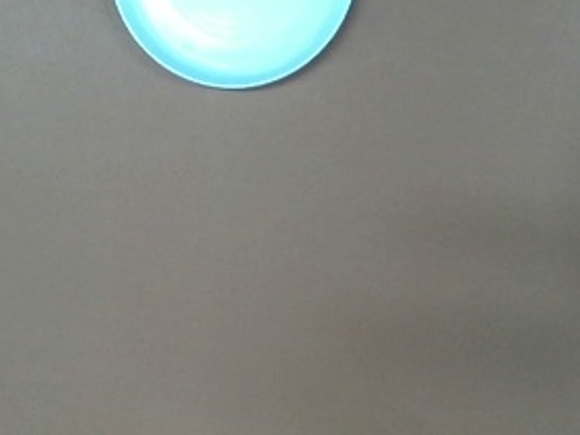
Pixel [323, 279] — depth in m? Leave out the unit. 0.641
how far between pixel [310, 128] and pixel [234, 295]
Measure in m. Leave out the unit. 0.147
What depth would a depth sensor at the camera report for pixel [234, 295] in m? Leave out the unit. 0.644
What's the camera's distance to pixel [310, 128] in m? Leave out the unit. 0.623
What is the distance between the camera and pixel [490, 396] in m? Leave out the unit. 0.653
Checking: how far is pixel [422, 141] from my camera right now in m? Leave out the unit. 0.624
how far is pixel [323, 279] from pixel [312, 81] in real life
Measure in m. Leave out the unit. 0.156
